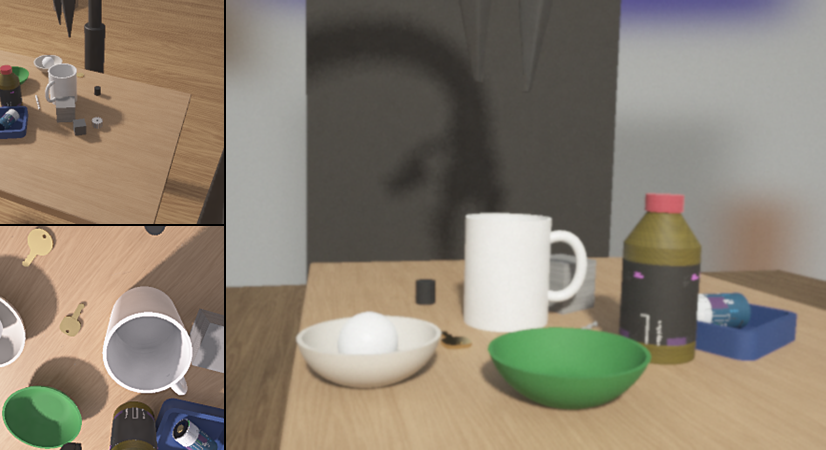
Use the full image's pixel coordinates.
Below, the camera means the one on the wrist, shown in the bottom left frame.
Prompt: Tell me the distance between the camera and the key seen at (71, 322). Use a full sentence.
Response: In this image, the depth of the key seen at (71, 322) is roughly 0.338 m.

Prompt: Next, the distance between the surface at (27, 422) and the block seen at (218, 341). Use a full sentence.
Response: distance from the surface at (27, 422) to the block seen at (218, 341) is roughly 0.283 m

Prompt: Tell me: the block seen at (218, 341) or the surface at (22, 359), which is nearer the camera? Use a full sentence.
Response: Between the block seen at (218, 341) and the surface at (22, 359), the one closer to the camera is the block seen at (218, 341).

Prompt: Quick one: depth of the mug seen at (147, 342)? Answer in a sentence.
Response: The distance between the camera and the mug seen at (147, 342) comes out to 0.339 m.

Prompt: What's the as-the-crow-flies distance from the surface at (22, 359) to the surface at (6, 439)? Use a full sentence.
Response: The straight-line distance between the surface at (22, 359) and the surface at (6, 439) is 0.146 m.

